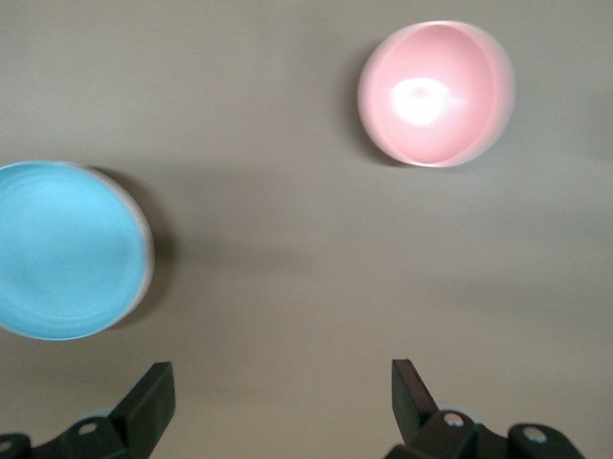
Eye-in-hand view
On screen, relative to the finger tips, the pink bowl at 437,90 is higher.
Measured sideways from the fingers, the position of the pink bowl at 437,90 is 6 in right.
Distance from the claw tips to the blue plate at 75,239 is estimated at 15 in.
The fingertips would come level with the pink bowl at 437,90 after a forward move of 10 in.
